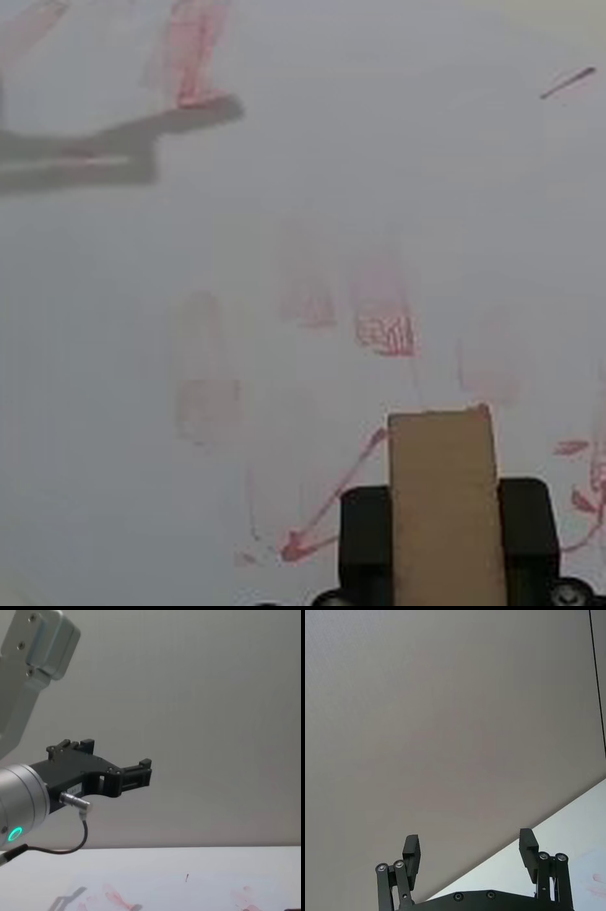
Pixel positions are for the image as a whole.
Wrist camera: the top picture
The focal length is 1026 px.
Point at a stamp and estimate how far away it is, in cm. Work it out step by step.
Location: (445, 552)
Edges: (390, 569), (504, 564)
Apparent size = sqrt((504 - 390)^2 + (569 - 564)^2) = 114 px
Actual size ≈ 1.7 cm
Distance from the camera = focal length * actual size / apparent size = 1026 * 1.7 / 114 = 15.3 cm
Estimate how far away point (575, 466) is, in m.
0.220
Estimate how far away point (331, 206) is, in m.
0.259
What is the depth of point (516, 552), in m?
0.154
